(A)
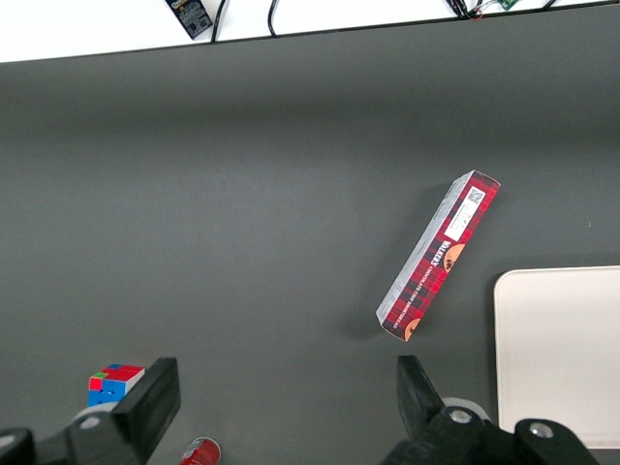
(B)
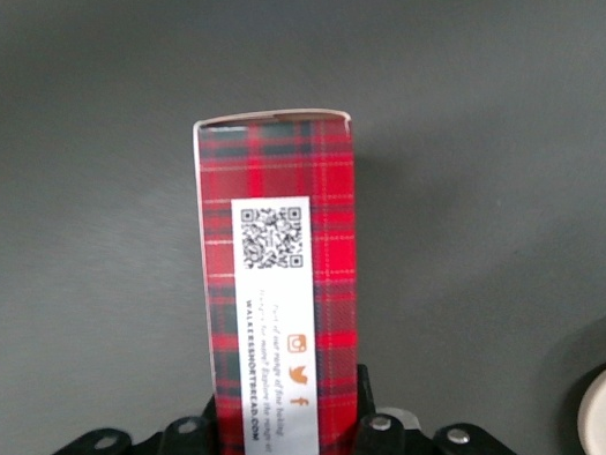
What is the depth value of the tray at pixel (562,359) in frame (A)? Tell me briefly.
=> 55.2 cm.
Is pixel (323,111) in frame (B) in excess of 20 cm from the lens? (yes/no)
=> no
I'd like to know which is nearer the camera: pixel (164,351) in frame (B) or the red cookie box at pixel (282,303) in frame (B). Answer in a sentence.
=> The red cookie box at pixel (282,303) in frame (B) is nearer the lens.
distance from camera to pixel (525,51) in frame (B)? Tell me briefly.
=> 19.6 cm.
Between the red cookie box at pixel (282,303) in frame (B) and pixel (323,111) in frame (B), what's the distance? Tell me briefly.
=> Looks like 4.7 cm.
